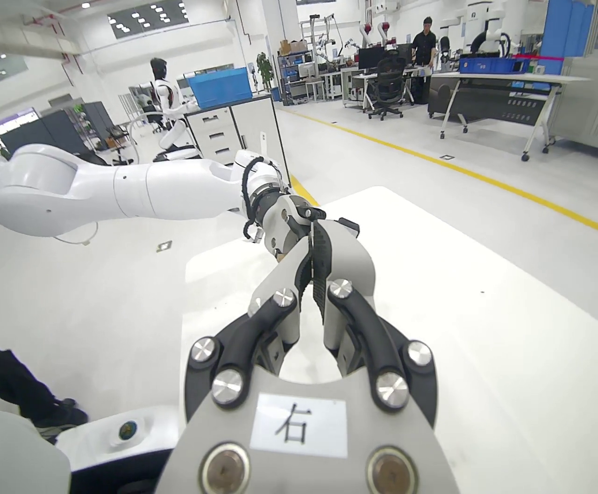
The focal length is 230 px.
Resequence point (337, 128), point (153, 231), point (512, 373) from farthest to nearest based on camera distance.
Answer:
point (337, 128) > point (153, 231) > point (512, 373)

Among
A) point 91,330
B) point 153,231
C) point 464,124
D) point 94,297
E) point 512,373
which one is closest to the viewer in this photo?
point 512,373

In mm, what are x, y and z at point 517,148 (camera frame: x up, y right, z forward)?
(909, 2275, 2219)

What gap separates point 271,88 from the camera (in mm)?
5694

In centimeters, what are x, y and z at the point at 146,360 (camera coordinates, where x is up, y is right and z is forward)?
(-70.2, -87.7, 115.3)

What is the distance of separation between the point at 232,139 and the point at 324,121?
3.240 metres

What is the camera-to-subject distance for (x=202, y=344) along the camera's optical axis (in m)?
0.072

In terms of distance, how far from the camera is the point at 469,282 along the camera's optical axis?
0.369 metres

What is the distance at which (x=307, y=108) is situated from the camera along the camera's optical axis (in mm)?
5939

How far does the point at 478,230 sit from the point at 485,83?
205.2 centimetres

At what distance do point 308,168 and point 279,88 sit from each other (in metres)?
4.187

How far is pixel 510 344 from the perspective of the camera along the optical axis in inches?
11.11

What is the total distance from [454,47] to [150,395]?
209.73 inches

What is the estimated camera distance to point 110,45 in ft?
14.617

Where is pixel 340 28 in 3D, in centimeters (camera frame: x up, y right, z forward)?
(536.7, 95.5, 548.1)

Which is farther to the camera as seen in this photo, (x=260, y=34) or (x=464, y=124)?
(x=260, y=34)

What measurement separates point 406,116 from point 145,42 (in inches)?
241.10

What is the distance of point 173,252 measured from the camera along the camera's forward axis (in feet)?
6.248

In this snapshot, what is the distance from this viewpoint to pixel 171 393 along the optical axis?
1001 mm

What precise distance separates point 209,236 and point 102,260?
3.960ft

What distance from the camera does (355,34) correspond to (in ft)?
18.340

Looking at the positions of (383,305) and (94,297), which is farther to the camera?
(94,297)

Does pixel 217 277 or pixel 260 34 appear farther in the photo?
pixel 260 34
